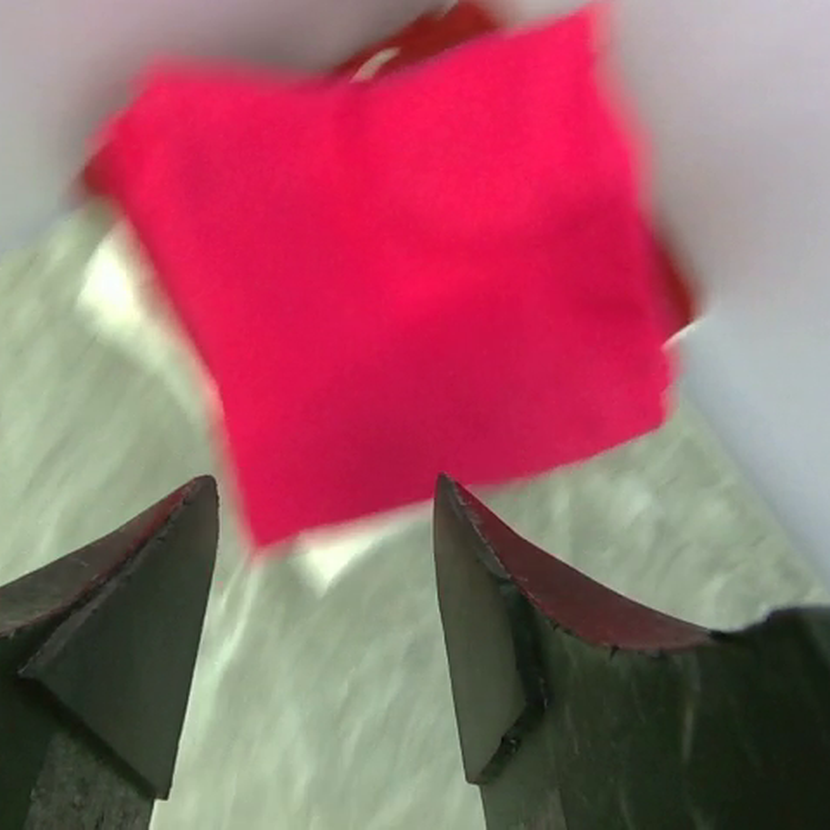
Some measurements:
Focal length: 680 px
Prompt: How far in front of the tool tip does the red cloth @ (405, 260) sit along the tool axis, ignoring sideways offset?
Response: 17.5 centimetres.

Prompt: The red cloth @ (405, 260): left or right of the hand?
Response: Right.

